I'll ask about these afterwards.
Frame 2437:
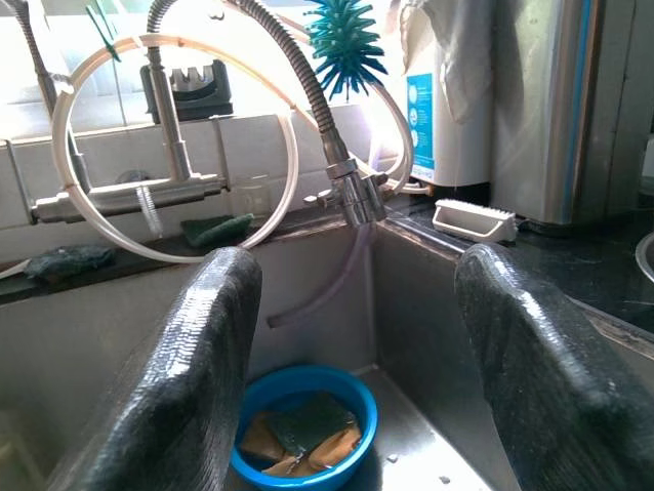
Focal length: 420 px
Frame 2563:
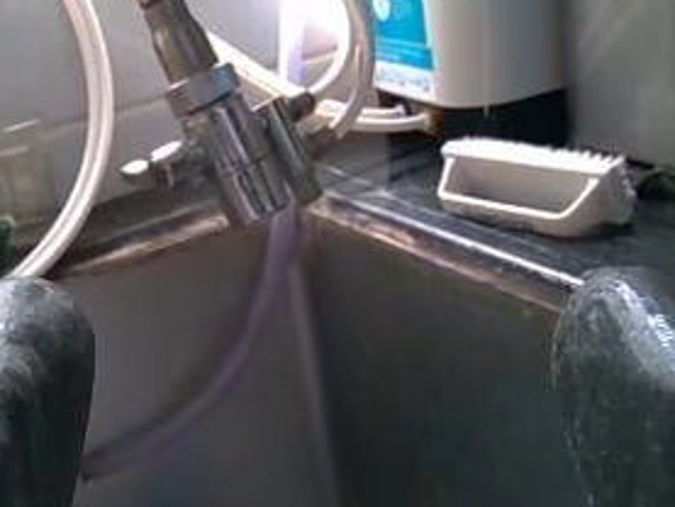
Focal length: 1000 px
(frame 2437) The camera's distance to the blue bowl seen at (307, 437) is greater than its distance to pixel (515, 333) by 354 mm.
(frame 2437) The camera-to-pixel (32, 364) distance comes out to 388 mm.
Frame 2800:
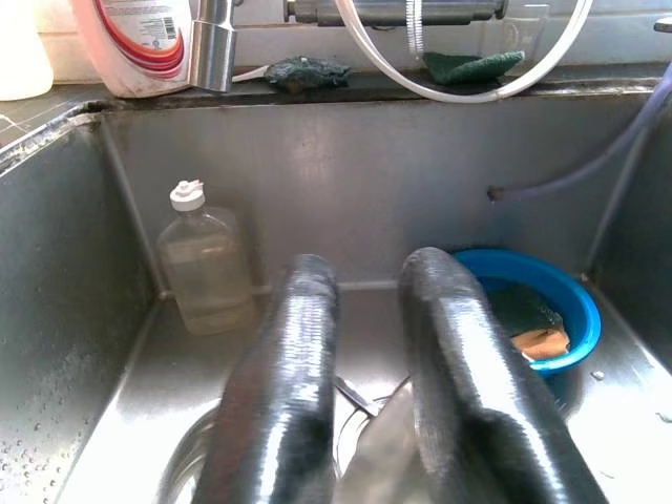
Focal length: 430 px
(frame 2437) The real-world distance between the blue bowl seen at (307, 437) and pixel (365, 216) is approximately 256 mm.
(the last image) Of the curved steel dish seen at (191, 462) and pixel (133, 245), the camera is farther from pixel (133, 245).
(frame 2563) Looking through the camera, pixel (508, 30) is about 421 mm away.
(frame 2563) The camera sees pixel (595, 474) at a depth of 96 mm.
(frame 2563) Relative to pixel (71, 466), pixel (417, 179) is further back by 350 mm.
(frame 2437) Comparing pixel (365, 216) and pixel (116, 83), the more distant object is pixel (116, 83).
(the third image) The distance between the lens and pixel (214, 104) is 363 mm.
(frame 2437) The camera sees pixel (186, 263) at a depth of 411 mm.
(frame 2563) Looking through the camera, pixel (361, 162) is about 472 mm away.
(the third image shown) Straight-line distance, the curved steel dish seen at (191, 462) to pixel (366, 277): 247 mm.
